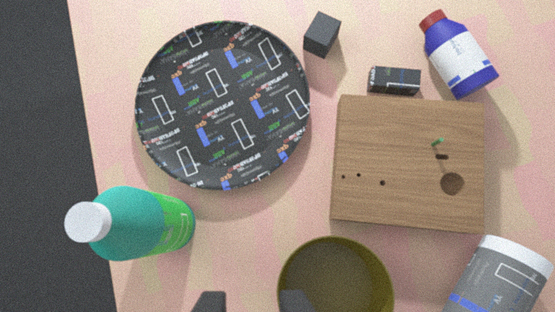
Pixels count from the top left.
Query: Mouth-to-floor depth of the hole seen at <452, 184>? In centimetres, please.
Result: 1.5 centimeters
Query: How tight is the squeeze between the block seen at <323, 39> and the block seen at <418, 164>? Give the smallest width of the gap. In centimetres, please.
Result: 6.5 centimeters
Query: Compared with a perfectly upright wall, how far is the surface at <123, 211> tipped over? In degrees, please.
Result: 29°
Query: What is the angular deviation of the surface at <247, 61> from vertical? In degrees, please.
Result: 90°
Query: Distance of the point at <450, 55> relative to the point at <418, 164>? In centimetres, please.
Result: 13.5 centimeters
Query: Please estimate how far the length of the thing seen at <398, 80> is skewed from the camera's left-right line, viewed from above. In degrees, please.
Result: 7°
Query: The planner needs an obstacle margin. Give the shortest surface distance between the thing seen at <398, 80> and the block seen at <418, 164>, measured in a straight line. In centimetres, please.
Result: 1.7 centimeters
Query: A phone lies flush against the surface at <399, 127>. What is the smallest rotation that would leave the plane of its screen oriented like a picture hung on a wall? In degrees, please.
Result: 90°
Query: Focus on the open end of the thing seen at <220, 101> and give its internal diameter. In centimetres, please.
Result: 22.6 centimeters
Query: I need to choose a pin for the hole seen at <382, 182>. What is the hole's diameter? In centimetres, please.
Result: 0.6 centimeters
